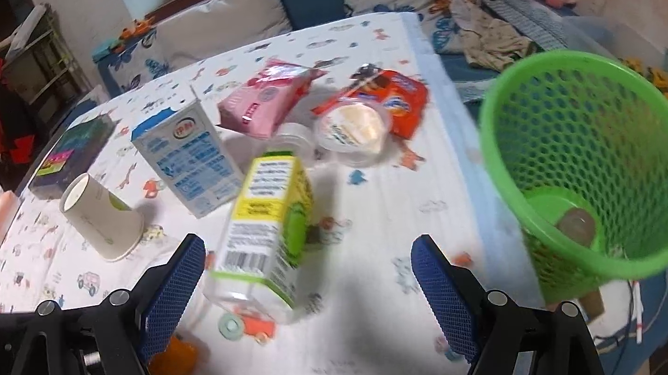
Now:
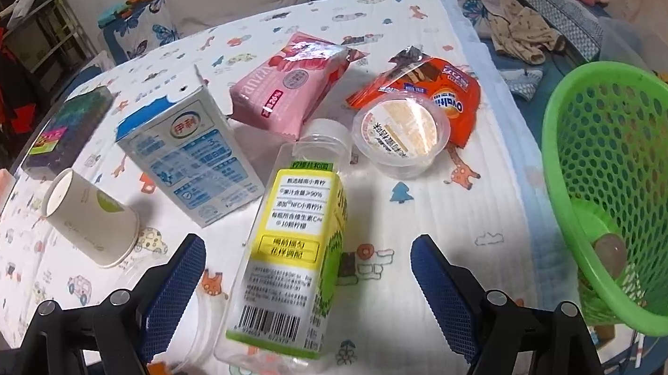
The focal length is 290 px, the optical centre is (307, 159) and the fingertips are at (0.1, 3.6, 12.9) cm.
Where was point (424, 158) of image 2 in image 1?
[372, 146]
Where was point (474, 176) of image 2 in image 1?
[419, 159]
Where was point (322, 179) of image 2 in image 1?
[286, 161]
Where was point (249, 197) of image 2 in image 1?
[235, 190]
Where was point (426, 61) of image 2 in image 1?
[379, 74]
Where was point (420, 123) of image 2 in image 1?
[368, 121]
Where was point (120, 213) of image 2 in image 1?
[128, 212]
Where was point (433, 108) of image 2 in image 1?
[380, 108]
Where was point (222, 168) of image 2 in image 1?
[213, 165]
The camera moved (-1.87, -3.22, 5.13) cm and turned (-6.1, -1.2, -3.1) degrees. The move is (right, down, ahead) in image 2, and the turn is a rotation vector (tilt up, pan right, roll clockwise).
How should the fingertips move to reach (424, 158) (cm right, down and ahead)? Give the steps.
In image 1: (372, 146)
Lens distortion: too large to triangulate
Depth ≈ 18.6 cm
Right of the camera ≈ 7.9 cm
Down from the camera ≈ -0.1 cm
From the fingertips = (right, down, depth) − fingertips = (7.9, -0.1, 18.6) − (0.1, 3.6, 12.9) = (7.8, -3.7, 5.7) cm
Between the fingers? no
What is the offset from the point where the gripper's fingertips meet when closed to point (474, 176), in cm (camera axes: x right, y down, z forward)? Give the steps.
In image 1: (419, 159)
Lens distortion: too large to triangulate
Depth ≈ 18.7 cm
Right of the camera ≈ 12.2 cm
Down from the camera ≈ 1.2 cm
From the fingertips = (right, down, depth) − fingertips = (12.2, 1.2, 18.7) − (0.1, 3.6, 12.9) = (12.1, -2.4, 5.8) cm
Between the fingers? no
